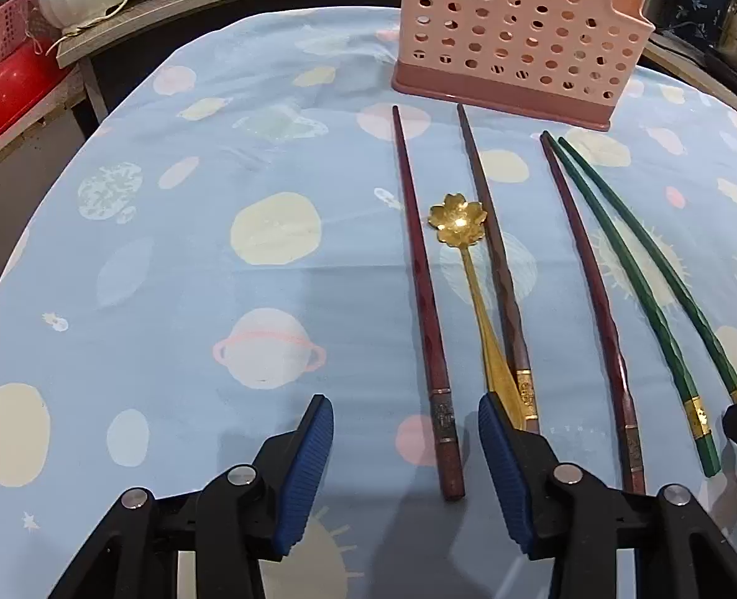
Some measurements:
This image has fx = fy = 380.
Which sits further from the lens, the surface at 298,463 or the surface at 202,317? -> The surface at 202,317
Which sits further from the lens, the surface at 481,566 or the surface at 432,191? -> The surface at 432,191
Which sits further from the lens, the surface at 532,225 or the surface at 374,342? -> The surface at 532,225
what's the real distance the surface at 202,317 to the surface at 532,225 -> 16.7 centimeters
Please report the distance between the lens and the surface at 347,285. -> 16.4 centimeters
